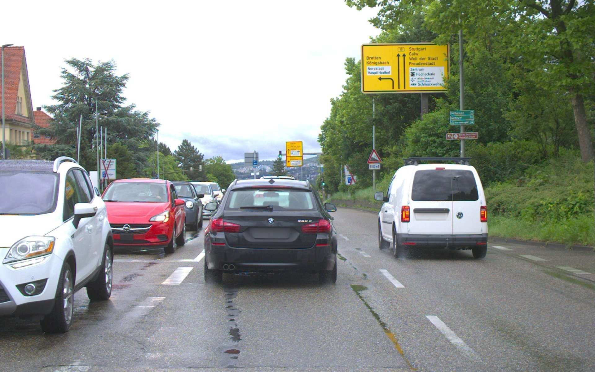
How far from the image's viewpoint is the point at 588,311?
11.9m

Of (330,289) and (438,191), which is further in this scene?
(438,191)

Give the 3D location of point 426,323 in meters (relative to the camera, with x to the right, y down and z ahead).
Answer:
(1.35, 1.44, 10.90)

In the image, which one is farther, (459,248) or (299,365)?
(459,248)

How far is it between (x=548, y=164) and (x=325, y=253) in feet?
66.7

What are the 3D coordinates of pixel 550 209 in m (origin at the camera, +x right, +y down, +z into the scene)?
(6.09, 0.64, 25.37)

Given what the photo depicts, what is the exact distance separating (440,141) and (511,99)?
10.0 feet

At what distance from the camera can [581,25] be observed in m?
27.4

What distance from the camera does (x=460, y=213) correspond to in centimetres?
1902

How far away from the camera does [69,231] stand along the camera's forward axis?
1039cm

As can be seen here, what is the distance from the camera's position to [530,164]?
3297 cm

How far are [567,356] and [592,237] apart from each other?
46.5 feet

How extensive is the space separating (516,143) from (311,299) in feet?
77.2

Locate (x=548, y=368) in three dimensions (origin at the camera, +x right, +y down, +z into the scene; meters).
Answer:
(2.00, 1.46, 8.39)

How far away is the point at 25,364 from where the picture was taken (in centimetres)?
878

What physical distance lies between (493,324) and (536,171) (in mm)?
21235

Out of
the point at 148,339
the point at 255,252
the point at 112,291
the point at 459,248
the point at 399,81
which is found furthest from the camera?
the point at 399,81

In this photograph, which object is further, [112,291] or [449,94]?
[449,94]

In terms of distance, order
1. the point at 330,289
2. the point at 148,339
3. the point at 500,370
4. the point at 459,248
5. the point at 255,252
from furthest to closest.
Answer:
1. the point at 459,248
2. the point at 330,289
3. the point at 255,252
4. the point at 148,339
5. the point at 500,370

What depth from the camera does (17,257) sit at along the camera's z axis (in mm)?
9495

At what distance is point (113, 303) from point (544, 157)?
2381cm

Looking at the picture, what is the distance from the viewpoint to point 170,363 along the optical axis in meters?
8.60

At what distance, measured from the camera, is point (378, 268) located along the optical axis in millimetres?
17752
